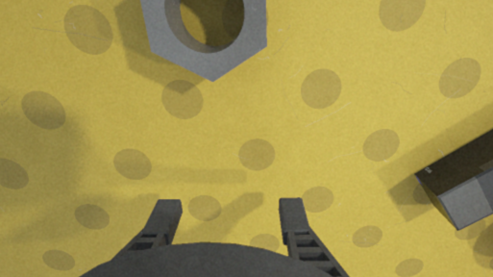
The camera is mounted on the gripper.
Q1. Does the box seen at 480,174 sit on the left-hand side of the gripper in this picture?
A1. no

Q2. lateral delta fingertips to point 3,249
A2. left by 5.3 inches

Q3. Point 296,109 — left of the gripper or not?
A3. no

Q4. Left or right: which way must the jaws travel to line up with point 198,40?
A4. left

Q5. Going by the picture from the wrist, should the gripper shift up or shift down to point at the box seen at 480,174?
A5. up

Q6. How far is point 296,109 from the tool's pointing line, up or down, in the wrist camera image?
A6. up by 1.5 inches

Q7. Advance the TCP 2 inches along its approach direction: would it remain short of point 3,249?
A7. no

